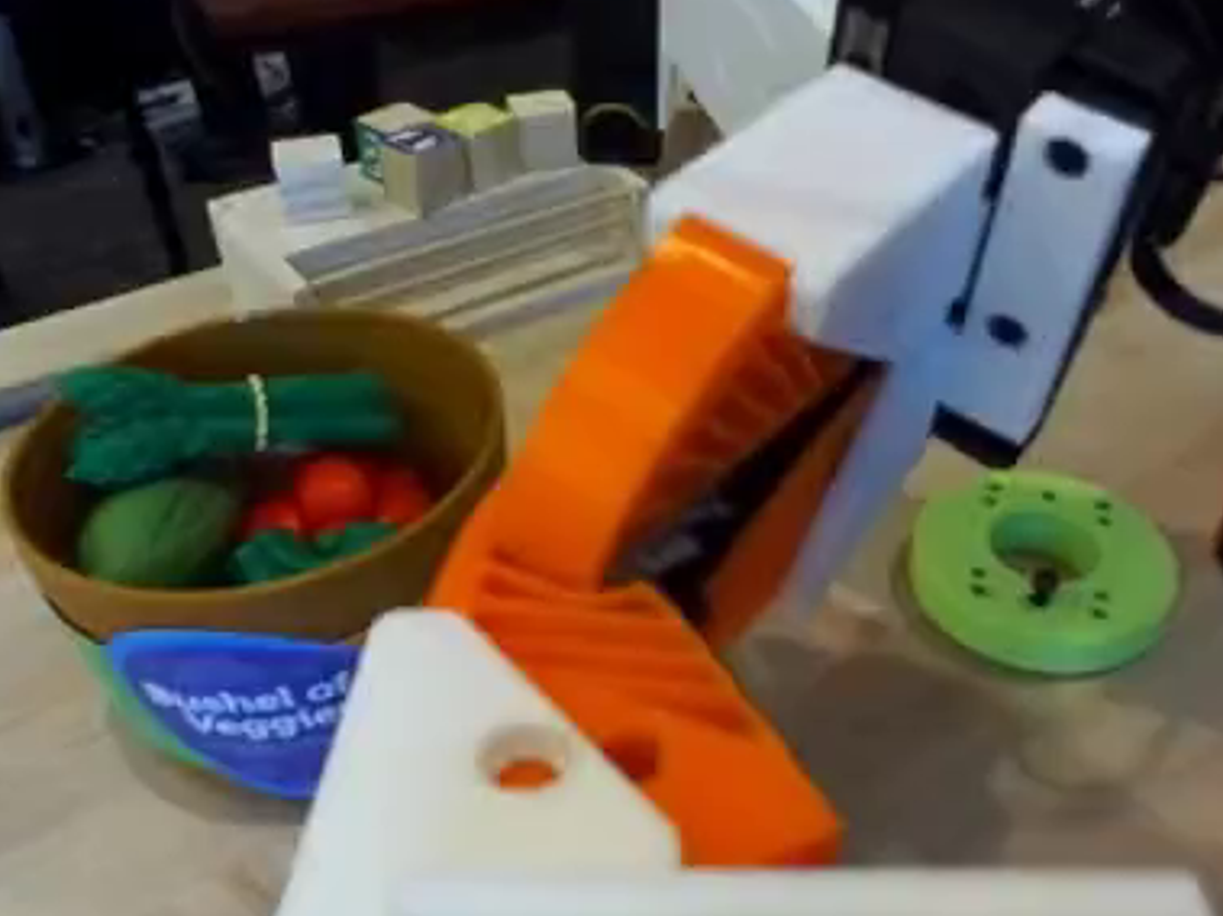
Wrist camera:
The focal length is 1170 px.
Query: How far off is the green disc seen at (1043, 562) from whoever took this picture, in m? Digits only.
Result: 0.421
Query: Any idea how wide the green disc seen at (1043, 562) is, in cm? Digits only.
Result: 8.7
